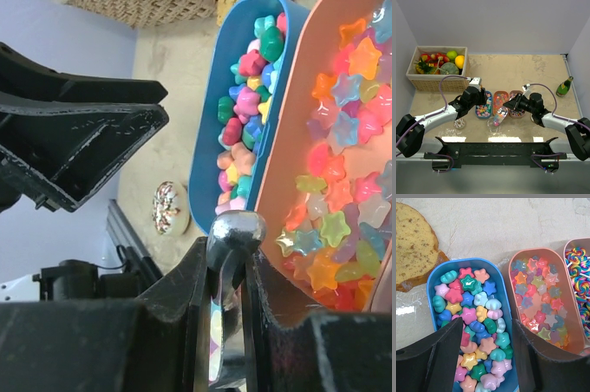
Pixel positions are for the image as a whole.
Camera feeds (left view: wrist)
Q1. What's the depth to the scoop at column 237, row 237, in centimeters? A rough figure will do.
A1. 9

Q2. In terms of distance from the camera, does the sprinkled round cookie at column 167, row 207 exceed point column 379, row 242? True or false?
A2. True

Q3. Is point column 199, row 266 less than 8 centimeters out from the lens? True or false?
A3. False

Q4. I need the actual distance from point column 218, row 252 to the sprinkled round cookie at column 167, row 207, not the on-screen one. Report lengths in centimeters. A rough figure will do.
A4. 31

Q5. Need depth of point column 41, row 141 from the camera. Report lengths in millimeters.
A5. 214

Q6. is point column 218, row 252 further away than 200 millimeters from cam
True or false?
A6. False

